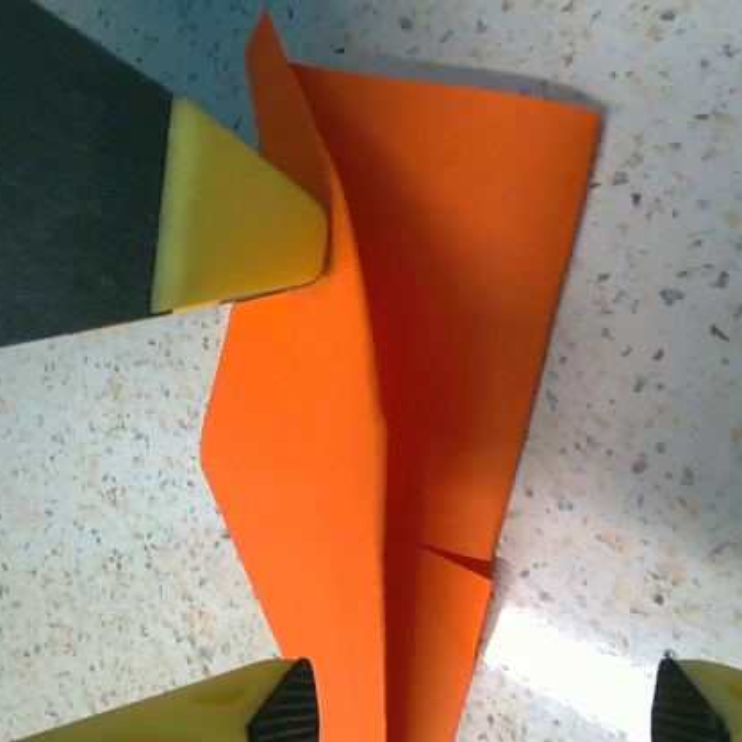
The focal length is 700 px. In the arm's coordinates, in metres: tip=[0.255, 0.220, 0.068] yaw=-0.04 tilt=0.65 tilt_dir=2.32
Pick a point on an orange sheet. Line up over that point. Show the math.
Orange sheet: at (375, 387)
Where the gripper would land: (621, 594)
Gap right in the picture ~ -0.049 m
Gap up in the picture ~ 0.044 m
Picture right, in the arm's axes = (cos(yaw), sin(yaw)) = (cos(-0.04), sin(-0.04)) = (0.999, -0.040)
Picture up, in the arm's axes = (-sin(yaw), cos(yaw)) = (0.040, 0.999)
Move = gap right * picture right + gap up * picture up = -0.049 * (0.999, -0.040) + 0.044 * (0.040, 0.999) = (-0.047, 0.046) m
Target = tip + move = (0.255, 0.220) + (-0.047, 0.046) = (0.208, 0.266) m
Length of the move = sqrt((-0.047)**2 + 0.046**2) = 0.066 m
Lined up before moving (within 0.02 m)? 0.066 >= 0.02, so no
